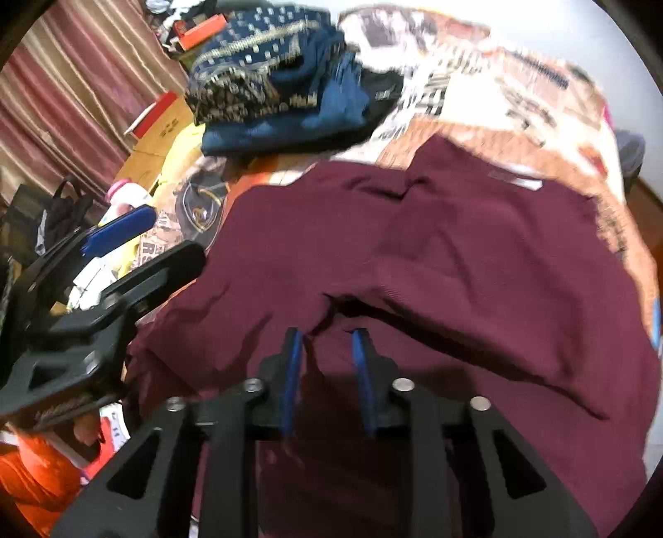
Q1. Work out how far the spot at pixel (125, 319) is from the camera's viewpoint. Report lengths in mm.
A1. 67 mm

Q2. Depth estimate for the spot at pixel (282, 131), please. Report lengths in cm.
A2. 27.6 cm

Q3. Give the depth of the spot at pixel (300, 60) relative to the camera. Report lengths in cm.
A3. 21.3 cm

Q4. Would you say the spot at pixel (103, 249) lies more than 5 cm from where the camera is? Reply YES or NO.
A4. YES

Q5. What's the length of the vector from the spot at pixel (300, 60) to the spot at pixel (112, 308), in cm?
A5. 29.7 cm

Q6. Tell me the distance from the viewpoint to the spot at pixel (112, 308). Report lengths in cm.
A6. 6.4 cm

